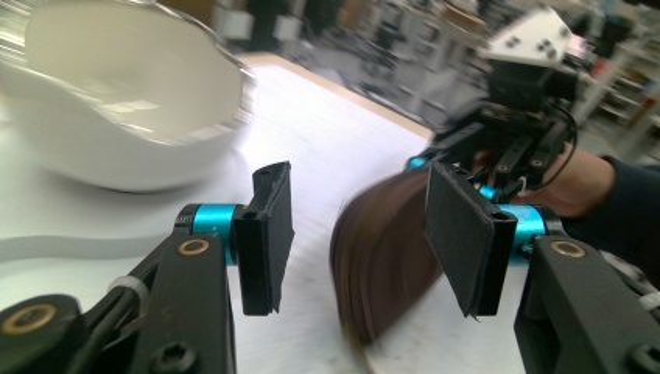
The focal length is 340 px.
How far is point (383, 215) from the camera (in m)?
0.183
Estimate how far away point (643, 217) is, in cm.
27.6
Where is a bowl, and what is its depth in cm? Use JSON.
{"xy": [126, 89], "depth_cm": 24.8}
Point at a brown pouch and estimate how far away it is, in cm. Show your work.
Pixel: (386, 268)
Edges: (373, 188), (394, 322)
Size in pixels = √((394 - 373)² + (322 - 188)²) = 136 px
Physical size ≈ 8.0 cm
Depth = focal length × physical size / size in pixels = 340 × 8.0 / 136 = 20.0 cm
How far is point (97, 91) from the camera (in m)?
0.234
